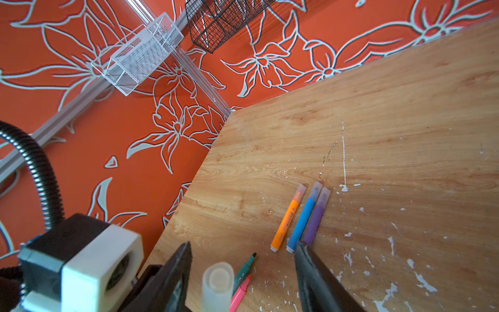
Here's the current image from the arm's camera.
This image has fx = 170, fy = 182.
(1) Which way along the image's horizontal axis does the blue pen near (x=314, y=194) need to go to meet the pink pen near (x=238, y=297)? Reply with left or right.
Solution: left
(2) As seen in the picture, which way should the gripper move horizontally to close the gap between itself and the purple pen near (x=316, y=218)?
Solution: right
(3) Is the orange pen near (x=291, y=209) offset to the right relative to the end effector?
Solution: yes
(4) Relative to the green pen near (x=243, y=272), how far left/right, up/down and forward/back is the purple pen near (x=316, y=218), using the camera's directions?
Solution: right by 5.1 in / up by 4.2 in / back by 1.0 in
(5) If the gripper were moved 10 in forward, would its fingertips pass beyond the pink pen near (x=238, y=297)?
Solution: yes
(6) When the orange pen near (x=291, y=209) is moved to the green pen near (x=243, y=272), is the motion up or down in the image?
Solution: down
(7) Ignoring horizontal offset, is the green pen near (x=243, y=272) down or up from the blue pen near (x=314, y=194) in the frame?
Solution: down
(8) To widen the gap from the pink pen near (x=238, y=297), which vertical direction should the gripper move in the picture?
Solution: up
